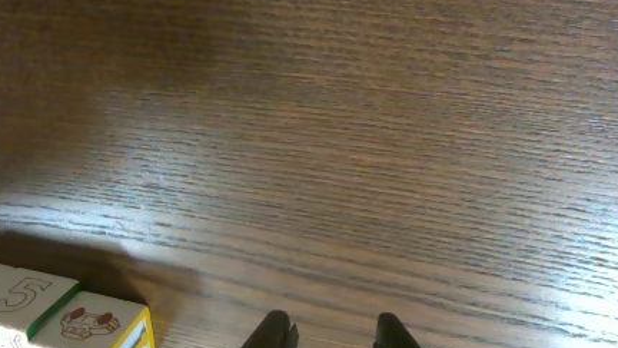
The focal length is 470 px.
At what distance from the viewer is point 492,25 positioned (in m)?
0.115

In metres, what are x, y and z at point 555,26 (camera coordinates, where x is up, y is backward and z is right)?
(0.037, -0.111, 0.061)

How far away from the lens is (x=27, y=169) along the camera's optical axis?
17.8 cm

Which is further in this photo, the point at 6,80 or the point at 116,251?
the point at 116,251

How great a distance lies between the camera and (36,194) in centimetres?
18.3

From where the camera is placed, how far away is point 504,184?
132mm

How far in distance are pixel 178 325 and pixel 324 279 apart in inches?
2.79

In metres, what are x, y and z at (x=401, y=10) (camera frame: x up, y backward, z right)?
(0.043, -0.119, 0.024)

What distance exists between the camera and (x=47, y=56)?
0.154m

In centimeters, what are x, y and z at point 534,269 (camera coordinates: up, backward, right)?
(-3.0, -14.1, 7.0)

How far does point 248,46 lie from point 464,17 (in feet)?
0.198

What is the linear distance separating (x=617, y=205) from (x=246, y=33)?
0.115m

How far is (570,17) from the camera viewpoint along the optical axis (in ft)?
0.360

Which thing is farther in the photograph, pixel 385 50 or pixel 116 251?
pixel 116 251

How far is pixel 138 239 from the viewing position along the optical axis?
0.588 feet

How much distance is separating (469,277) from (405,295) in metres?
0.023

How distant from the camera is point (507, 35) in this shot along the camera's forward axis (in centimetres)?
11.5

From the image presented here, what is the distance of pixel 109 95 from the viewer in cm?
15.4

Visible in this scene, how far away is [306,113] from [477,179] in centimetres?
5.4

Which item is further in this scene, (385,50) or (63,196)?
(63,196)

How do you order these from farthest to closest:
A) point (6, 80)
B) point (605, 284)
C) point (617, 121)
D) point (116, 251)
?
point (116, 251) → point (6, 80) → point (605, 284) → point (617, 121)

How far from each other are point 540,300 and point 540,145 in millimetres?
53

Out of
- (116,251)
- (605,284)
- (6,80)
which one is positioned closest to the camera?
(605,284)
